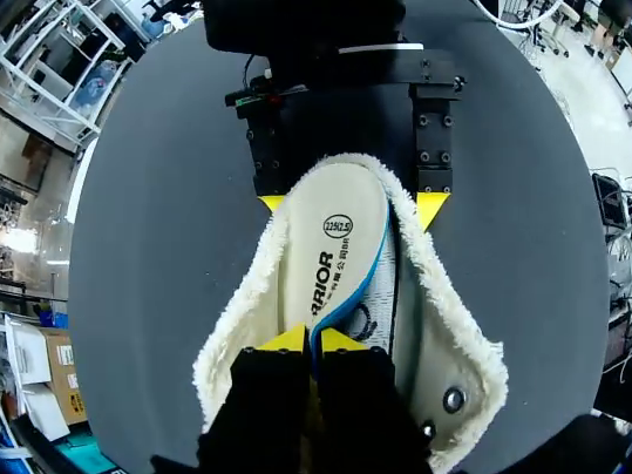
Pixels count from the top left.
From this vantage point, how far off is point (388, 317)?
~4.2 in
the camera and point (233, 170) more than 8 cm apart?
yes
